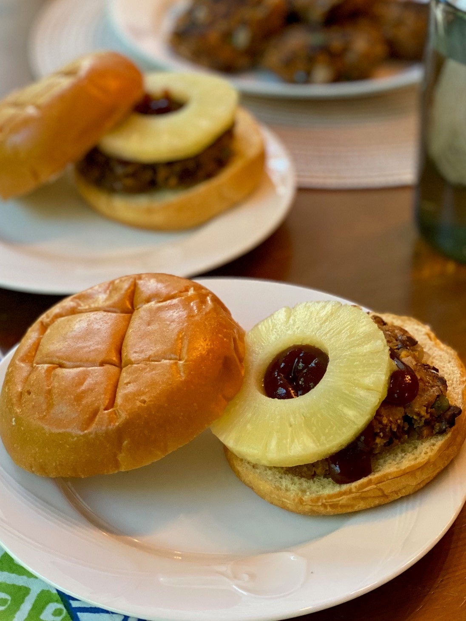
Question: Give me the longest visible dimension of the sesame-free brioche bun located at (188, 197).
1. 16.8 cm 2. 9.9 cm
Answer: 2

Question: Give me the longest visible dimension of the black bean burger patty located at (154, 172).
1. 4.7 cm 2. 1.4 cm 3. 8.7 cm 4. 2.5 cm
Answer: 3

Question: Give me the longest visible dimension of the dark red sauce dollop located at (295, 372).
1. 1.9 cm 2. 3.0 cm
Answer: 2

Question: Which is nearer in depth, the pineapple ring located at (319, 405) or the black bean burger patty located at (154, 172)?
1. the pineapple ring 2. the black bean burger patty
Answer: 1

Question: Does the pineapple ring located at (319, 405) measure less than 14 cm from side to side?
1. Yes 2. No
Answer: 1

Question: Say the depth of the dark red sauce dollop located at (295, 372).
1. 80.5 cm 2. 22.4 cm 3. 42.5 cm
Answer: 3

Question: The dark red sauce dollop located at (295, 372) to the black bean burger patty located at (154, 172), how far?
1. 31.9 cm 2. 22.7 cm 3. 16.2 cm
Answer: 2

